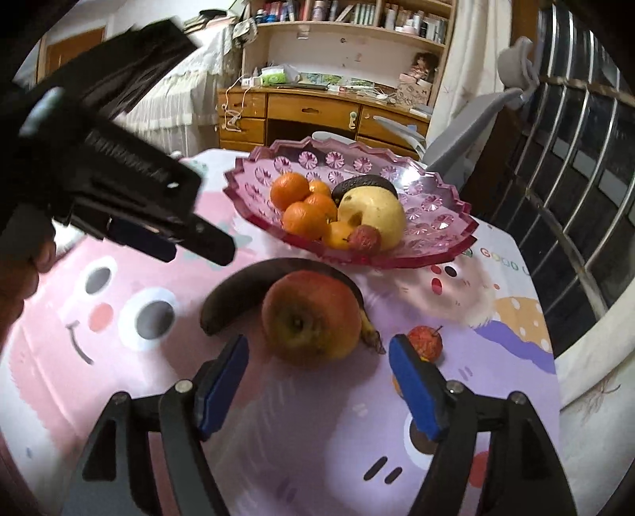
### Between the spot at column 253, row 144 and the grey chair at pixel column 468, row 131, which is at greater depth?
Seen from the camera, of the spot at column 253, row 144 and the grey chair at pixel column 468, row 131 the further one is the spot at column 253, row 144.

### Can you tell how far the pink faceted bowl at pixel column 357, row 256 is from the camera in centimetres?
The distance from the camera to the pink faceted bowl at pixel column 357, row 256 comes out to 15.5 centimetres.

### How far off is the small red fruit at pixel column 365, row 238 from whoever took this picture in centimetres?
Seen from the camera, the small red fruit at pixel column 365, row 238 lies at a depth of 19.4 centimetres.

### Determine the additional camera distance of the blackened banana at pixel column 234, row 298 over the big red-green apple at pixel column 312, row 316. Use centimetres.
Along the depth axis, the blackened banana at pixel column 234, row 298 lies beyond the big red-green apple at pixel column 312, row 316 by 3.9 centimetres.

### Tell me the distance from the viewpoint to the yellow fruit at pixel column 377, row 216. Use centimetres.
Relative to the camera, the yellow fruit at pixel column 377, row 216 sits at a depth of 21.1 centimetres.

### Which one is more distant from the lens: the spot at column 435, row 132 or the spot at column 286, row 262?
For the spot at column 435, row 132 versus the spot at column 286, row 262, the deeper object is the spot at column 435, row 132.

